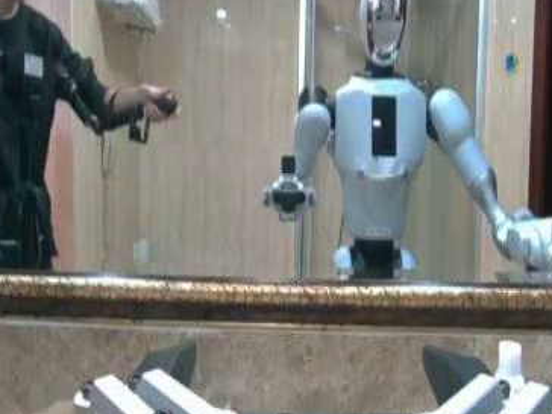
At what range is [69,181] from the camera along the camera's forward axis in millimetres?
2020

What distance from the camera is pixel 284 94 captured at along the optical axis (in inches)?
108.90

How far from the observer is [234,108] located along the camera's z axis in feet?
9.05

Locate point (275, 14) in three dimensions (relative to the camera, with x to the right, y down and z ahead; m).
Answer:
(-0.002, -0.830, 2.785)

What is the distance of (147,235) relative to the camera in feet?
8.84

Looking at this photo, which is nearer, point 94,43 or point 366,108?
point 366,108

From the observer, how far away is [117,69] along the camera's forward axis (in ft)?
8.40

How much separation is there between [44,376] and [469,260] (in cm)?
203.9

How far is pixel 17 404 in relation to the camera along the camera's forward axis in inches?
28.33

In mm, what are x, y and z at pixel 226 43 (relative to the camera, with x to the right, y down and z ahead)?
(-279, -703, 2781)

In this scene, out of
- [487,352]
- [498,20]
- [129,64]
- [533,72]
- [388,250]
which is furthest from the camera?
[129,64]

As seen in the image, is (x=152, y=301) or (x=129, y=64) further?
(x=129, y=64)

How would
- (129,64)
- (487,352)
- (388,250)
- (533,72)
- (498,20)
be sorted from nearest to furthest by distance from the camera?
(487,352), (388,250), (533,72), (498,20), (129,64)

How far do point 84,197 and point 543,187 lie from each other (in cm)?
183.6

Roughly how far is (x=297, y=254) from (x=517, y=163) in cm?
117.3

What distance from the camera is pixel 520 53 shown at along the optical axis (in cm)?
190.5

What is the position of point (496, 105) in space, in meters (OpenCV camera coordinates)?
(0.956, -0.330, 2.081)

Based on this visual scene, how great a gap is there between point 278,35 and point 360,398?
2.28 metres

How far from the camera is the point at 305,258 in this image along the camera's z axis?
2.69 metres

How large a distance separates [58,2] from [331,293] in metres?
1.91

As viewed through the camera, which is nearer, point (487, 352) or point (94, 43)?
point (487, 352)

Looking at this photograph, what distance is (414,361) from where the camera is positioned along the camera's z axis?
0.70m

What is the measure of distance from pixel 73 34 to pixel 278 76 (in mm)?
1102
